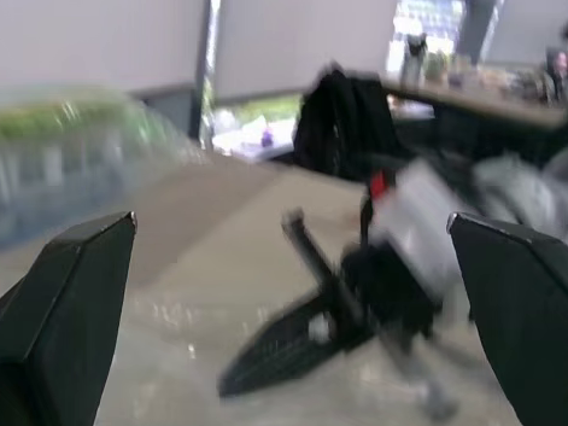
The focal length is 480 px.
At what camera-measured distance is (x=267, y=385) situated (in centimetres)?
22.9

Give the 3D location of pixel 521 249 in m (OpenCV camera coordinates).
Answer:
(0.040, 0.006, 0.082)

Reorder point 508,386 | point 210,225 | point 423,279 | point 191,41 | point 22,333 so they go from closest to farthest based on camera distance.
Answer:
point 22,333
point 508,386
point 423,279
point 210,225
point 191,41

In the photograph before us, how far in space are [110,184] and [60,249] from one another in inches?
17.93

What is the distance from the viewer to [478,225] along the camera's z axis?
0.320 ft

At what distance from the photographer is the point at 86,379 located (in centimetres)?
7.1

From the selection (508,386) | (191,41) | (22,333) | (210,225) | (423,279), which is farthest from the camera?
(191,41)

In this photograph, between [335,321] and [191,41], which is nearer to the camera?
[335,321]

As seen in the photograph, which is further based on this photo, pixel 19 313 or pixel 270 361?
pixel 270 361

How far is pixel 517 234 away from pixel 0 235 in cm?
42.6

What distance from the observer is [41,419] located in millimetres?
62

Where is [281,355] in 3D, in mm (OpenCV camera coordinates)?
(-1, 68, 227)

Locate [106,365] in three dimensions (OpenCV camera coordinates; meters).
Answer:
(-0.030, 0.026, 0.079)

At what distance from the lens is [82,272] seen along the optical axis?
7.2cm

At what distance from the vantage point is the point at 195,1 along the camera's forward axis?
950mm

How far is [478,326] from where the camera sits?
94 mm

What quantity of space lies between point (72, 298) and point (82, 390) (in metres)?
0.014

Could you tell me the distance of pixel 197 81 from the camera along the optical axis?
1.037 m

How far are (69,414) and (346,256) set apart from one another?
7.06 inches

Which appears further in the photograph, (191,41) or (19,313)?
(191,41)

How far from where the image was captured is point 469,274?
99 mm

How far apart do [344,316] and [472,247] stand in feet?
0.445

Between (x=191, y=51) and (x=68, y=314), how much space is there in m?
0.992
